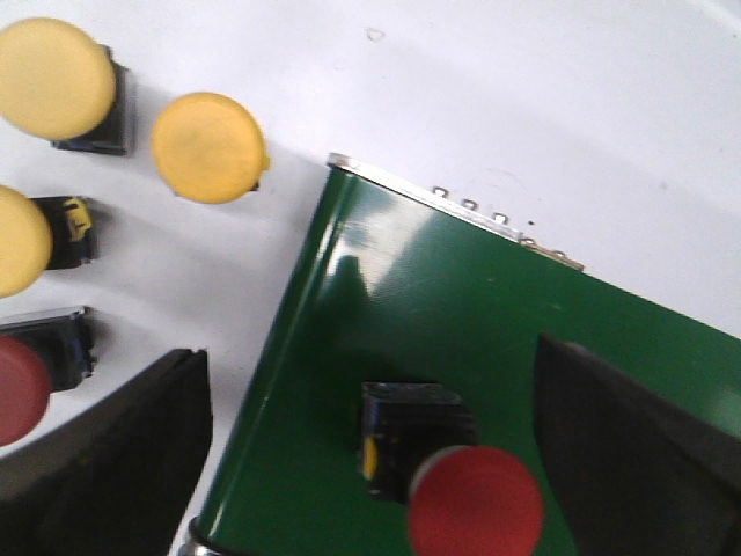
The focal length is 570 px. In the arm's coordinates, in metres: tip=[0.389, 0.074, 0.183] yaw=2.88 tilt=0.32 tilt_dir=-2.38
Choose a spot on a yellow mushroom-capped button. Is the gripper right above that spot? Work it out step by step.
Yellow mushroom-capped button: at (27, 232)
Going straight down, the gripper lands at: (369, 416)
Offset right in the picture ≈ -0.095 m
Offset up in the picture ≈ 0.030 m
Picture right, in the arm's axes = (cos(yaw), sin(yaw)) = (cos(2.88), sin(2.88)) = (-0.966, 0.259)
Picture up, in the arm's axes = (-sin(yaw), cos(yaw)) = (-0.259, -0.966)
Move = offset right × picture right + offset up × picture up = -0.095 × (-0.966, 0.259) + 0.030 × (-0.259, -0.966) = (0.084, -0.054) m
Goal = tip + move = (0.389, 0.074) + (0.084, -0.054) = (0.473, 0.020) m
Distance to move = √(0.084² + (-0.054)²) = 0.100 m
Lined up (within 0.02 m)? 0.100 ≥ 0.02, so no
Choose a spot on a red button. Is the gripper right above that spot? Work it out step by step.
Red button: at (24, 377)
Going straight down, the gripper lands at: (369, 416)
Offset right in the picture ≈ -0.096 m
Offset up in the picture ≈ -0.017 m (measured in the arm's xy plane; from this camera angle, the point appears above the landing spot)
Picture right, in the arm's axes = (cos(yaw), sin(yaw)) = (cos(2.88), sin(2.88)) = (-0.966, 0.259)
Picture up, in the arm's axes = (-sin(yaw), cos(yaw)) = (-0.259, -0.966)
Move = offset right × picture right + offset up × picture up = -0.096 × (-0.966, 0.259) + (-0.017) × (-0.259, -0.966) = (0.097, -0.008) m
Goal = tip + move = (0.389, 0.074) + (0.097, -0.008) = (0.486, 0.066) m
Distance to move = √(0.097² + (-0.008)²) = 0.097 m
Lined up (within 0.02 m)? 0.097 ≥ 0.02, so no
